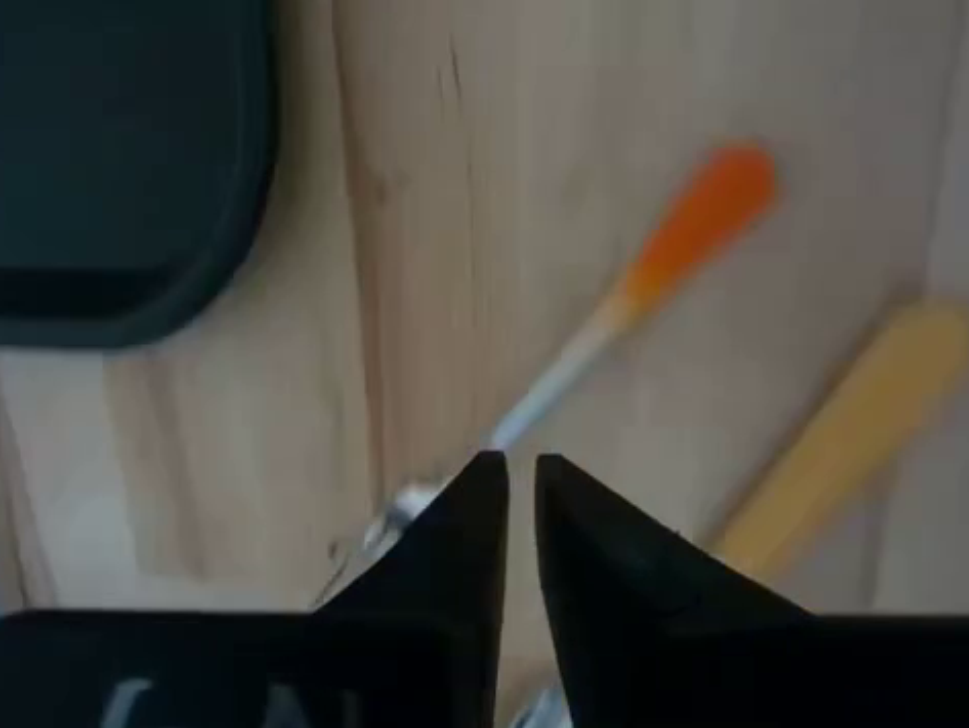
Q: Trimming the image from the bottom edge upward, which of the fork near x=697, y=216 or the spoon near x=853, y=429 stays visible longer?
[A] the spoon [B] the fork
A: B
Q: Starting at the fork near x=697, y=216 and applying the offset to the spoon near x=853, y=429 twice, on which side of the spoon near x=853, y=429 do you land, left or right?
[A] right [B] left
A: A
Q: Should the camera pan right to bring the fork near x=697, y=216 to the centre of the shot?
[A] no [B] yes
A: B
